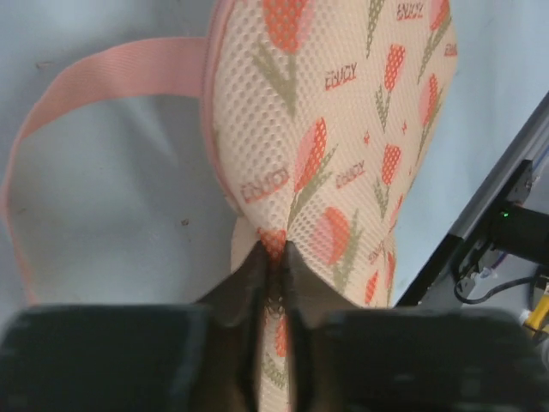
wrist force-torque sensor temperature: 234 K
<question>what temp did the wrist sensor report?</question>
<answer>234 K</answer>
<question>Work out how far the spot at (16, 250) is from the camera's viewpoint. I need it in cm.</question>
<answer>13.0</answer>
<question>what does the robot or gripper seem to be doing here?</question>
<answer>It seems to be grasping or handling a soft patterned fabric item on a pale blue-grey surface.</answer>
<question>Measure how far the pink strap at pixel (104, 86) and the spot at (5, 315) are from each other. I need it in cm.</question>
<answer>10.0</answer>
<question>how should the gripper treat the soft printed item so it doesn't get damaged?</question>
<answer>Pinch it gently and lift slowly so the mesh-like fabric doesn't snag or tear.</answer>
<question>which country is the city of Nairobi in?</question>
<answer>Nairobi is in Kenya.</answer>
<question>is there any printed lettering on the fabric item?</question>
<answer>Yes, it has words printed on it.</answer>
